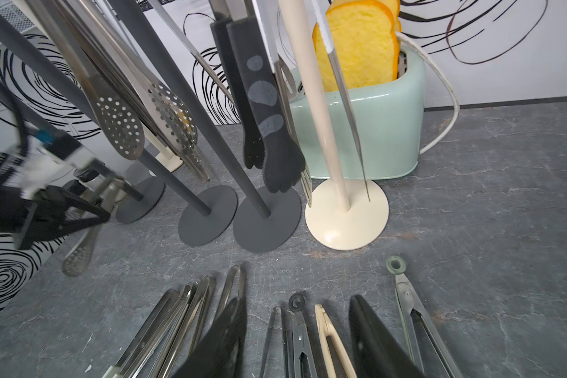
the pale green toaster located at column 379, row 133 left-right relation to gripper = right
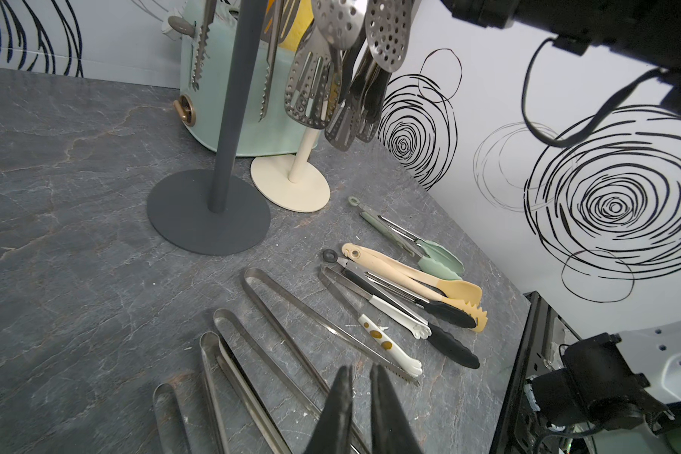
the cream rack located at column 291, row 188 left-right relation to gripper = left
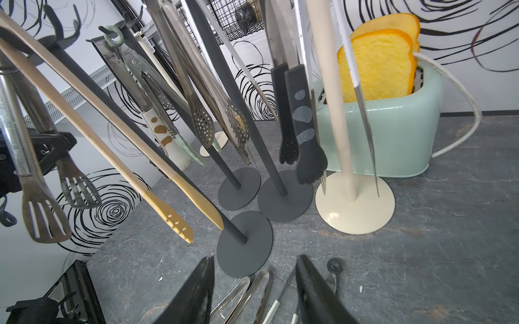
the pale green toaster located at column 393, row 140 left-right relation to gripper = right
